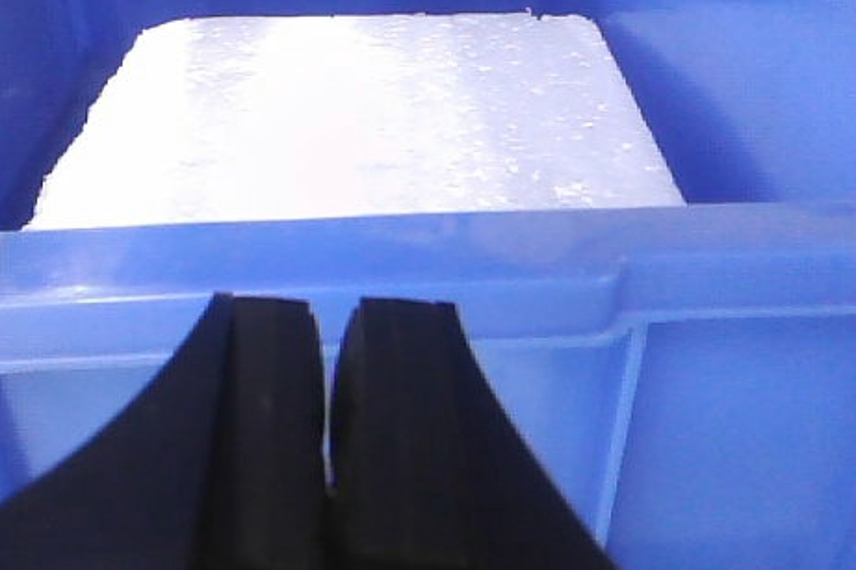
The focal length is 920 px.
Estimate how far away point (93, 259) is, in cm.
16.7
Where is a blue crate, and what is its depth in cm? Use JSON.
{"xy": [702, 362], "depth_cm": 18.9}
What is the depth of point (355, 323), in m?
0.112
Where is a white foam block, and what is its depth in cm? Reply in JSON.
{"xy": [233, 117], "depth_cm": 40.7}
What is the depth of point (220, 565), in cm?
7.4
